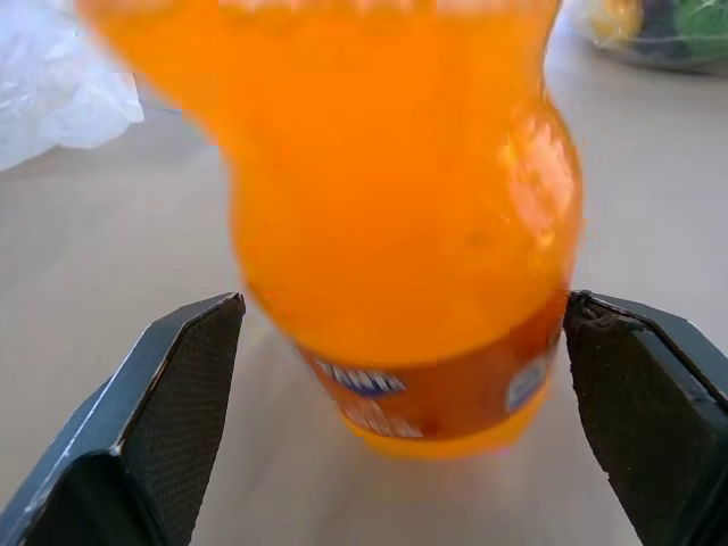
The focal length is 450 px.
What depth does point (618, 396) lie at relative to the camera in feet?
0.246

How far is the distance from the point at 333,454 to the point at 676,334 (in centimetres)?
7.4

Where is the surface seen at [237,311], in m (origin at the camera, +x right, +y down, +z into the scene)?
(-0.026, 0.008, 0.096)

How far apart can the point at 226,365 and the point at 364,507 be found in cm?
4.5

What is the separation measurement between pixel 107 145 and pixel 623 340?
0.253 m

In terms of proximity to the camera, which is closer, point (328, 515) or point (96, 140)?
point (328, 515)

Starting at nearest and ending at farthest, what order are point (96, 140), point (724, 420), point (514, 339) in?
point (724, 420) → point (514, 339) → point (96, 140)

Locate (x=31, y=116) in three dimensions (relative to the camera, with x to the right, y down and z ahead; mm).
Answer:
(-175, -84, 237)

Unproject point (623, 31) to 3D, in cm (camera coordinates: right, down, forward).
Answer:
(14.3, -13.0, 23.9)

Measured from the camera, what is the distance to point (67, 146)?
23.6cm

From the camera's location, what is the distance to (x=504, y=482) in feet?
0.320

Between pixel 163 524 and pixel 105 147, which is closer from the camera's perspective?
pixel 163 524

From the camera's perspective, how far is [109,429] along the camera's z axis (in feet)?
0.186

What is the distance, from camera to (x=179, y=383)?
68 mm

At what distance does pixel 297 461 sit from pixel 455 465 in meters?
0.037

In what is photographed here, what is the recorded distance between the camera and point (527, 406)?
101 millimetres

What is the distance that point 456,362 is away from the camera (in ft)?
0.254

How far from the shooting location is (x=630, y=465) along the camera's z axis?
0.072 metres

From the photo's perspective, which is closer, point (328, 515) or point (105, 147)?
point (328, 515)

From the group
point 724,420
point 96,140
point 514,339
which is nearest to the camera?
point 724,420

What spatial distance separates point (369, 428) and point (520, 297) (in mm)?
45

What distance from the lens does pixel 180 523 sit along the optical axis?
0.066 m

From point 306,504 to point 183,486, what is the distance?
38 mm
